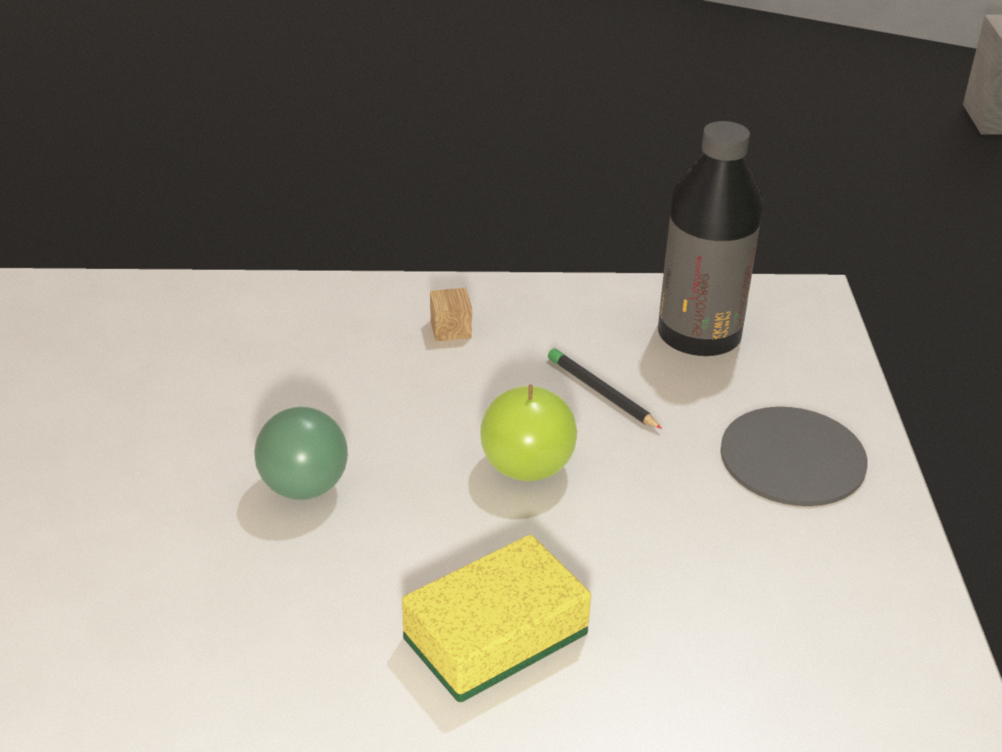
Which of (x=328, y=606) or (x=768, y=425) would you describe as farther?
(x=768, y=425)

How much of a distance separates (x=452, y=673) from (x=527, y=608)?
53 millimetres

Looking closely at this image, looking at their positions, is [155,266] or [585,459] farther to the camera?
[155,266]

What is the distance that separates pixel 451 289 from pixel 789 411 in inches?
9.97

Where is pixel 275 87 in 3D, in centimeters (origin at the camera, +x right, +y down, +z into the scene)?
(-46.7, -59.9, 289.3)

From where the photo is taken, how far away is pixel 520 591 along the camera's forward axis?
2.485 ft

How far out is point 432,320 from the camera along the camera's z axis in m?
1.00

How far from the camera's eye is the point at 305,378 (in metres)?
0.96

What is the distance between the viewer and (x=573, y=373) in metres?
0.96

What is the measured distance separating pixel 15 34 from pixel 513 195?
127.2 centimetres

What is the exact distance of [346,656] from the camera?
76.2 centimetres

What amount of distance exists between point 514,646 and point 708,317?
12.68 inches

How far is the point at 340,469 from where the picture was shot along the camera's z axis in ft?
2.76

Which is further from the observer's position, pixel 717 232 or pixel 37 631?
pixel 717 232

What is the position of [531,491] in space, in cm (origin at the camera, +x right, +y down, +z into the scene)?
(1.9, 7.2, 87.0)

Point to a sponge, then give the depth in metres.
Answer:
(495, 617), 0.742 metres

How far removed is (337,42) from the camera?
10.084 feet

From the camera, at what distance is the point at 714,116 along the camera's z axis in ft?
9.29

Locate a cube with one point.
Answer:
(451, 314)
